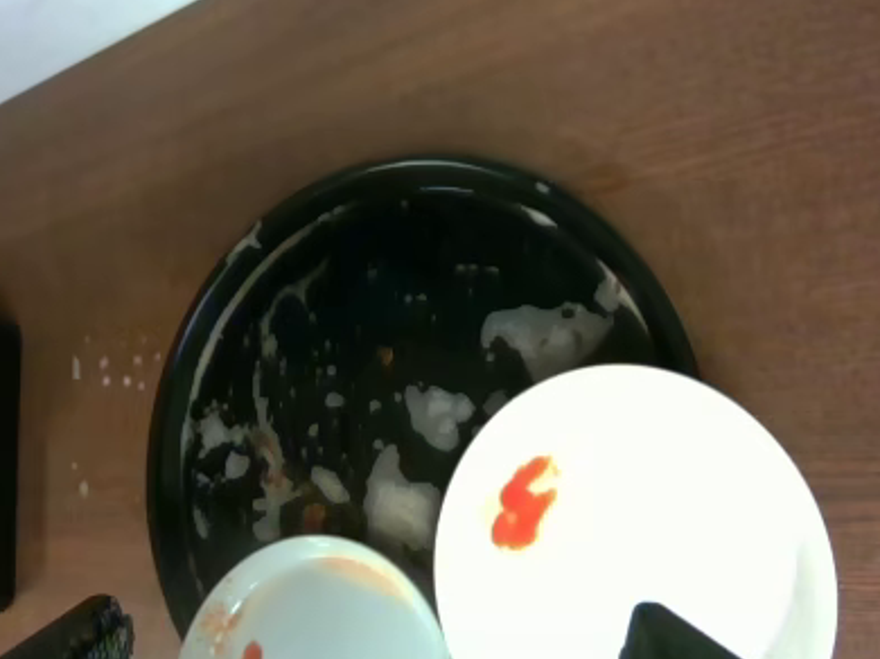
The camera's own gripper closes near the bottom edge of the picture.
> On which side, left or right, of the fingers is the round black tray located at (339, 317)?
Left.
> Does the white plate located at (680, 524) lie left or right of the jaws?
Right.
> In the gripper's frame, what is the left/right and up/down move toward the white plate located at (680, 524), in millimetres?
Right: 141 mm / down: 133 mm.
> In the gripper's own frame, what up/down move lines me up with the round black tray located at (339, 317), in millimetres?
Down: 93 mm.
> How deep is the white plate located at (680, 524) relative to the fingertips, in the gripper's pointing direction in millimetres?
204 mm.
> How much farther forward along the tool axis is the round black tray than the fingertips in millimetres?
367 mm.
